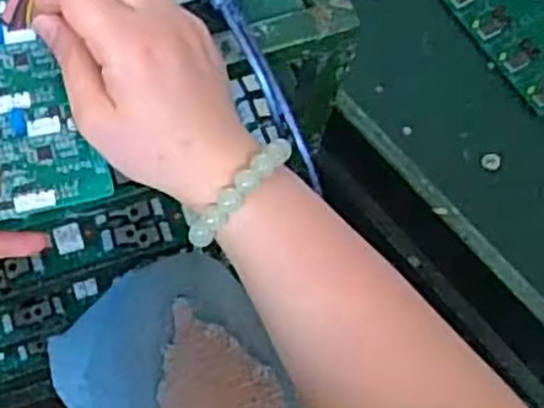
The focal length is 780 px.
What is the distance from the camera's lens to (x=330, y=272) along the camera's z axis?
14.45 inches

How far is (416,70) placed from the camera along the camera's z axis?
873mm

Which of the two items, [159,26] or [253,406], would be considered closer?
[159,26]

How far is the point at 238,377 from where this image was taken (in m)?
0.53

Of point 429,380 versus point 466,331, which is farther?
point 466,331

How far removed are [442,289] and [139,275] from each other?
17.19 inches

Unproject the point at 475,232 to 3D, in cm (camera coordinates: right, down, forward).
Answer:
(20.0, 2.8, 80.0)

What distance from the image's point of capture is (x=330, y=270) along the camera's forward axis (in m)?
0.37

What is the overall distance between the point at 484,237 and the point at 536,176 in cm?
10.3

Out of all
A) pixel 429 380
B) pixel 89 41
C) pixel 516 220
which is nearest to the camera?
pixel 89 41

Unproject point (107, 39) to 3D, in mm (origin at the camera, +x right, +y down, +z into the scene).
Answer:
(-72, -72, 337)

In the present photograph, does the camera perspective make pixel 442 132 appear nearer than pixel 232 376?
No

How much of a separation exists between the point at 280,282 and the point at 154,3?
142mm

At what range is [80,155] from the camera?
0.37 metres

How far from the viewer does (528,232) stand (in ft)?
2.72

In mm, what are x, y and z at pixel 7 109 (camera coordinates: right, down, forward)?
(-125, -44, 359)

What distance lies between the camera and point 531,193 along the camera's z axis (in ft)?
2.77

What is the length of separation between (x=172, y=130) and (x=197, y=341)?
0.22 m

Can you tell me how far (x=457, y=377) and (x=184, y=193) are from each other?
15.7 cm

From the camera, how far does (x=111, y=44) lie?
0.34 meters

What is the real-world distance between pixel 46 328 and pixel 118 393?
167 millimetres

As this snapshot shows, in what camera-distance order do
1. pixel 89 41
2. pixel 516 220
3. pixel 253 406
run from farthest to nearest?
1. pixel 516 220
2. pixel 253 406
3. pixel 89 41

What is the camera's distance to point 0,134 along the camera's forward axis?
361 millimetres
